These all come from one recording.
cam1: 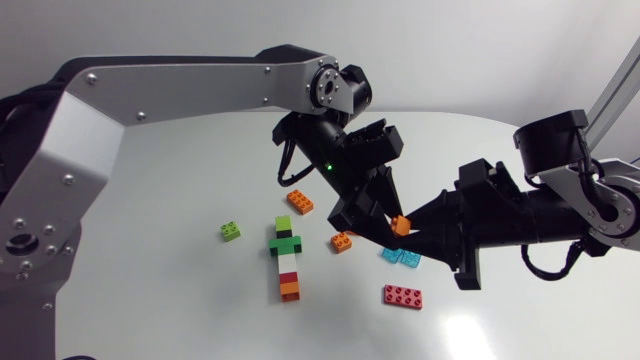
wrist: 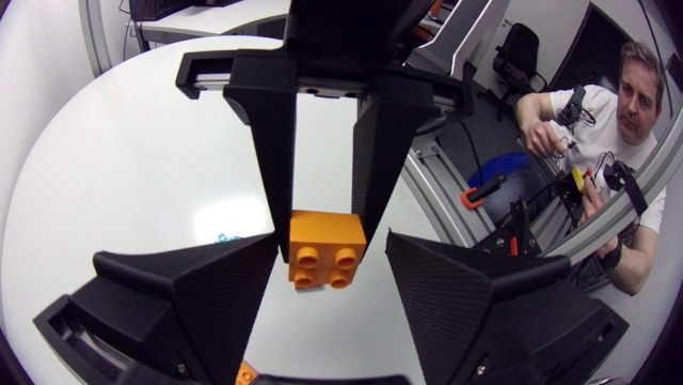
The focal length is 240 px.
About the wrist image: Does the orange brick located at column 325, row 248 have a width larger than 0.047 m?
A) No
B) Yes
A
